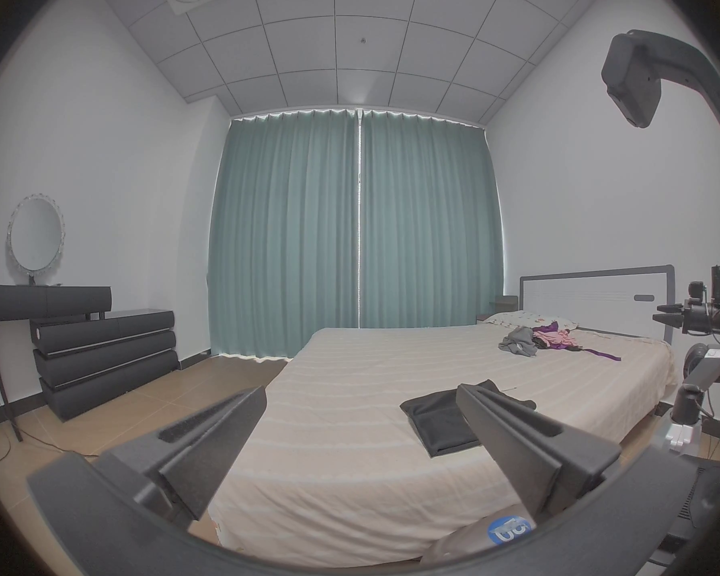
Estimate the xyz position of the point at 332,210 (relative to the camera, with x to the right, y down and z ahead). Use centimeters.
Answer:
(-28.2, -78.7, 203.8)

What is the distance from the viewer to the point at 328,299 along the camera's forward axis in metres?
2.04

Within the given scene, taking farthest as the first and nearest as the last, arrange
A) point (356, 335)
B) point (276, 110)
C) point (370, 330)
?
point (276, 110), point (370, 330), point (356, 335)

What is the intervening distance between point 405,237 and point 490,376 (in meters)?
1.65

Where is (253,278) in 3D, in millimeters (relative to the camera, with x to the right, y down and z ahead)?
(-1088, -99, 2006)

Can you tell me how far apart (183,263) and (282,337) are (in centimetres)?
120.5

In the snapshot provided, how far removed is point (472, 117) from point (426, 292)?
7.730ft

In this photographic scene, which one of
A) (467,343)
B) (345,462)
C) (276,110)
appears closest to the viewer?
(345,462)

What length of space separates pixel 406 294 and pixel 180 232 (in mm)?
2268

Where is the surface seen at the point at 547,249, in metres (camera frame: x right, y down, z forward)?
(1.689, -0.354, 1.471)

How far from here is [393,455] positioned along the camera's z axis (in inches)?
13.23

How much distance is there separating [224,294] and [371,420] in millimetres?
2130

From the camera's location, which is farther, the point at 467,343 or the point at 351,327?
the point at 351,327

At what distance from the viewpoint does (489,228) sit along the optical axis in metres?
2.13

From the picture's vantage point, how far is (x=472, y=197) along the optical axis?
2.11 metres

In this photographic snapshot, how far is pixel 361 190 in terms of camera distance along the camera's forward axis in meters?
2.05

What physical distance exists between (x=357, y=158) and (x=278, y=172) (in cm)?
86.6

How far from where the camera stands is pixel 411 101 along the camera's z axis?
1.90 m

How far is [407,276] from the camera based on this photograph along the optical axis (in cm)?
207.9

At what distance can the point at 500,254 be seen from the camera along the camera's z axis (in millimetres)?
2127

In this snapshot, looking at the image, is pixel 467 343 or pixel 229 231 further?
pixel 229 231

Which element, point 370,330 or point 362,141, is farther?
point 362,141

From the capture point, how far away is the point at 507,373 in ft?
2.17
